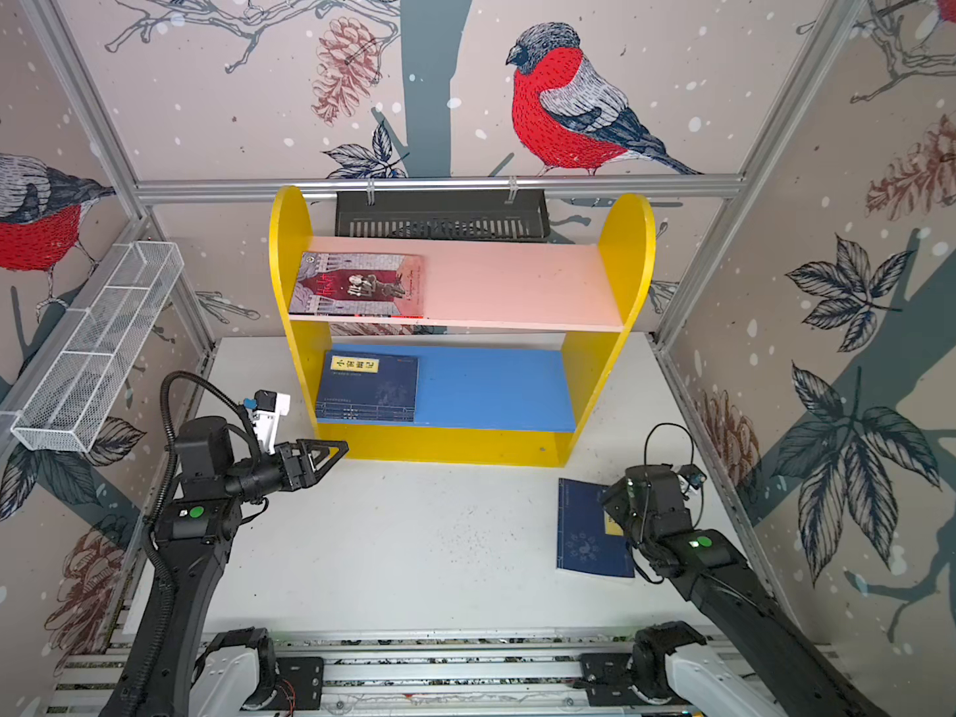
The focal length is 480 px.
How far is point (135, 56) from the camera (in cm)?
77.8
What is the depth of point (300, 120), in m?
0.88
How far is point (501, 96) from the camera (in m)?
0.85
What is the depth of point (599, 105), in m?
0.86
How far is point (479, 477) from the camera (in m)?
0.98
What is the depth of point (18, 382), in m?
0.68
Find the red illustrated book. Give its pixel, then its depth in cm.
(328, 283), 73.3 cm
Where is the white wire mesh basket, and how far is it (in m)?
(76, 398), 0.722 m
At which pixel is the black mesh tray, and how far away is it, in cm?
(395, 215), 97.4 cm
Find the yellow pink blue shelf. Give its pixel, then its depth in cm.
(513, 340), 121.4 cm
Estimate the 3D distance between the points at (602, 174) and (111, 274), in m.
0.94
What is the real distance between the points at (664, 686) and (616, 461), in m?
0.44
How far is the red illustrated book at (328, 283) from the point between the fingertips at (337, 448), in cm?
25.3
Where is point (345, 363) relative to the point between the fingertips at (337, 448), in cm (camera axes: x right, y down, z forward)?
-1.4, -13.8, 20.4
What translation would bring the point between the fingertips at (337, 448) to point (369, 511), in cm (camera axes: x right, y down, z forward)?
3.3, 15.2, 19.5
